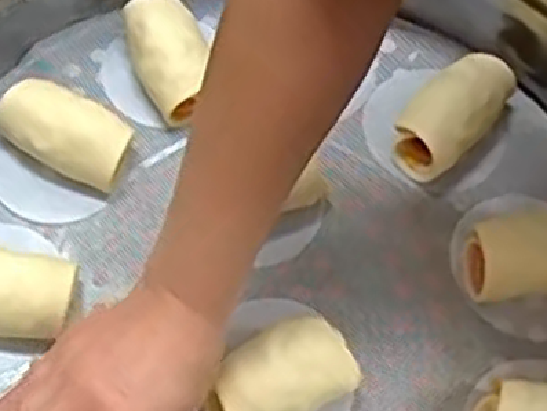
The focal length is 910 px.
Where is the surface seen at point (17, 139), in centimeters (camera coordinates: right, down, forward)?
(-17.6, -4.4, 61.3)

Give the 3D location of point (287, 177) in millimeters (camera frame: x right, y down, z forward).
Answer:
(7, -15, 473)

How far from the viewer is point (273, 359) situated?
550mm

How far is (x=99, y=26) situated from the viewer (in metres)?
0.682

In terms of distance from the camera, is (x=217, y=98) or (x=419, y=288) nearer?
(x=217, y=98)

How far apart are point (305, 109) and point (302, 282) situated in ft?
0.628

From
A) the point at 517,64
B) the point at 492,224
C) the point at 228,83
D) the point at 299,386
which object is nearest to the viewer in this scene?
the point at 228,83

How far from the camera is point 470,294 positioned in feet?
2.002

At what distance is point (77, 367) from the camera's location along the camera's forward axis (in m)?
0.485

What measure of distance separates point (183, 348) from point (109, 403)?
4.8cm

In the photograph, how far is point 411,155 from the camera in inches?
25.36

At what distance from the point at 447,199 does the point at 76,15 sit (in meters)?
0.305

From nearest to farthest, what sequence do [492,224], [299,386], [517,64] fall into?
[299,386] < [492,224] < [517,64]

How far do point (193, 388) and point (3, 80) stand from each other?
0.973 ft

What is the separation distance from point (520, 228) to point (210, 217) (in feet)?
0.756

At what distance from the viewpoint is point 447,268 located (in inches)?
24.97

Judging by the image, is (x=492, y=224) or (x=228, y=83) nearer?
(x=228, y=83)

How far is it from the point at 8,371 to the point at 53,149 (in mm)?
147

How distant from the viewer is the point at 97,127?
61.3 cm

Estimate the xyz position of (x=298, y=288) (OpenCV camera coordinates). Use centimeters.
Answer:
(1.6, 5.5, 61.8)

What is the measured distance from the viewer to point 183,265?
489 mm

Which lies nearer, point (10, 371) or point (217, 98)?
point (217, 98)

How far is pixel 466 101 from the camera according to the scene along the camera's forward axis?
635mm
